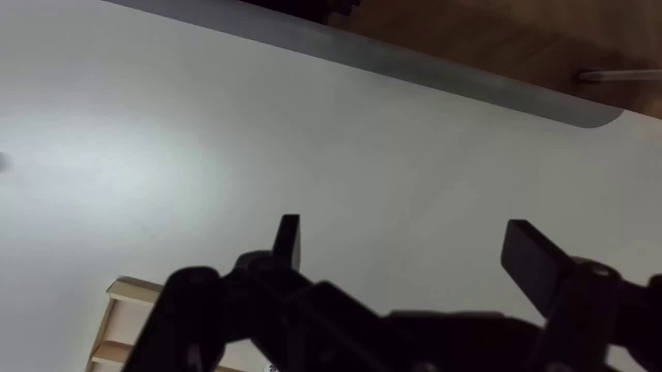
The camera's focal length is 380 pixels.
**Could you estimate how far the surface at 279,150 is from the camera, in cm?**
About 42.5 cm

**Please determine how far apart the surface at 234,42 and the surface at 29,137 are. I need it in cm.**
About 22.6 cm

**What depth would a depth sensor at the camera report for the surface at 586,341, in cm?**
About 7.8 cm

